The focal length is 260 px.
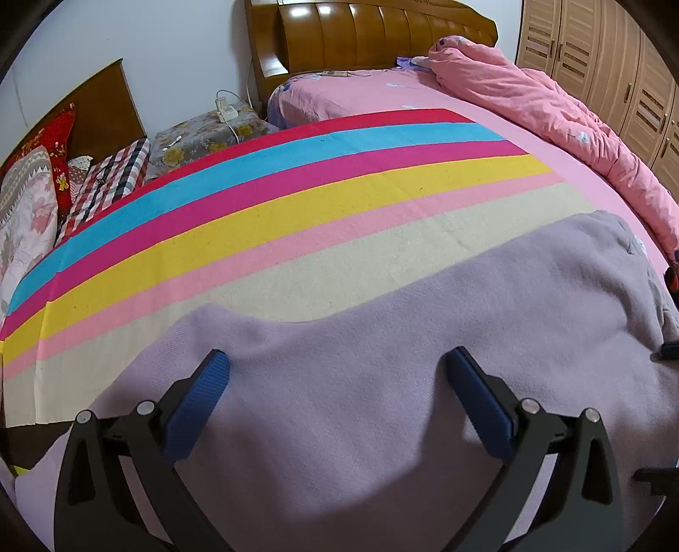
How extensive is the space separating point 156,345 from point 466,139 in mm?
375

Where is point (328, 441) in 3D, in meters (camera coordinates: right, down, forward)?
(-0.004, 0.065, 0.091)

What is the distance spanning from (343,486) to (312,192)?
0.630 feet

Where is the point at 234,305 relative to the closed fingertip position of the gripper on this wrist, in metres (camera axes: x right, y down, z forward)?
(-0.058, -0.020, 0.008)

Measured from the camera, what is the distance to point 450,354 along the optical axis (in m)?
0.107

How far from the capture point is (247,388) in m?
0.102

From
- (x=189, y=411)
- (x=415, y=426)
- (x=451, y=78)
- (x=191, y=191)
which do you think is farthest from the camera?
(x=451, y=78)

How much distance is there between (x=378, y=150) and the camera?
239 millimetres

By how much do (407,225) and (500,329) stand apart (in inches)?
3.63

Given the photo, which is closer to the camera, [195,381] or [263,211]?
[195,381]

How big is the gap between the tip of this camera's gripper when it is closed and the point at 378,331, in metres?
0.024

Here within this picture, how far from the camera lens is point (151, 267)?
0.525 ft

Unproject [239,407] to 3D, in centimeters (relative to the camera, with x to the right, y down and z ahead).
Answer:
(-4.2, 5.5, 9.8)

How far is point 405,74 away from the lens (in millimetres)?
943

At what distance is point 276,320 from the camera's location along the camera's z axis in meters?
0.132

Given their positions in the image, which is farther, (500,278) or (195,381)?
(500,278)

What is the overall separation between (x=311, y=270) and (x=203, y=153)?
3.146 feet

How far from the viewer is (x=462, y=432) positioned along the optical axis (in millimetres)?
90

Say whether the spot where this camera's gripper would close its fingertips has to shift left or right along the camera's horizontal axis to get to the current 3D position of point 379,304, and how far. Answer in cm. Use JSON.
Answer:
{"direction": "right", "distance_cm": 2.0}

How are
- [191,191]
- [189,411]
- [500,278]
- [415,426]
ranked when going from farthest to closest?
1. [191,191]
2. [500,278]
3. [415,426]
4. [189,411]

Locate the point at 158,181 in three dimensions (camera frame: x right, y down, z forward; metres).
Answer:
(-0.211, -0.115, 0.241)

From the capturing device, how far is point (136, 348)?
0.122 metres

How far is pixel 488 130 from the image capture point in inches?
12.15

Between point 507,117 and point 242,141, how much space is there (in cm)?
96.9

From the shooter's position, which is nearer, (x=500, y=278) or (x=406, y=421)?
(x=406, y=421)

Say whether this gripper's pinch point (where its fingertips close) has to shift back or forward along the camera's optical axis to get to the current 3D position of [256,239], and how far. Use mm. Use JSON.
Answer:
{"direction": "forward", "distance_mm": 40}
